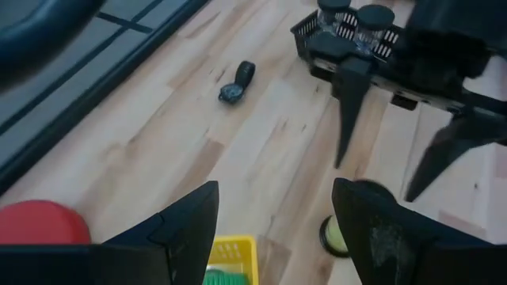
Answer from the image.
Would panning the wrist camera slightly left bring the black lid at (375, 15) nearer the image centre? No.
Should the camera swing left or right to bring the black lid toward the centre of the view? Right.
